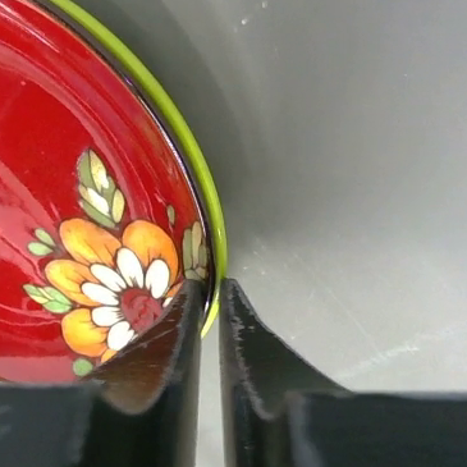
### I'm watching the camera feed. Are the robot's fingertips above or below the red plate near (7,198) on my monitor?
Below.

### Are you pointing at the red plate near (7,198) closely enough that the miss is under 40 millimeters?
No.

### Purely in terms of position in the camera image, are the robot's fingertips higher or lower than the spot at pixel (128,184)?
Lower.

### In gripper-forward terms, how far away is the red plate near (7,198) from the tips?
About 3.1 centimeters.

